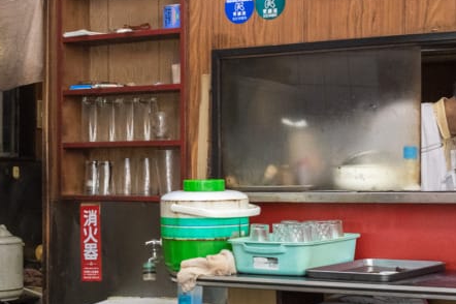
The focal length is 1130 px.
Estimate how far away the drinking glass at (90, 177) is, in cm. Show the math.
Edge pixels: (91, 159), (91, 195)
True span ≈ 15.8 cm
Span in the image = 195 - 159 = 36 px
Depth = focal length · true span / span in the image = 1130 · 15.8 / 36 = 495.9 cm
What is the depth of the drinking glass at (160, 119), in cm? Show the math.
Edge pixels: (156, 97), (159, 140)
True span ≈ 17.9 cm
Span in the image = √((159 - 156)² + (140 - 97)²) = 43 px
Depth = focal length · true span / span in the image = 1130 · 17.9 / 43 = 470.4 cm
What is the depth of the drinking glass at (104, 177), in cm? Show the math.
Edge pixels: (102, 160), (102, 195)
True span ≈ 15.5 cm
Span in the image = 195 - 160 = 35 px
Depth = focal length · true span / span in the image = 1130 · 15.5 / 35 = 500.4 cm
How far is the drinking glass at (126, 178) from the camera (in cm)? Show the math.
Edge pixels: (124, 157), (128, 196)
True span ≈ 16.7 cm
Span in the image = √((128 - 124)² + (196 - 157)²) = 39 px
Depth = focal length · true span / span in the image = 1130 · 16.7 / 39 = 483.9 cm
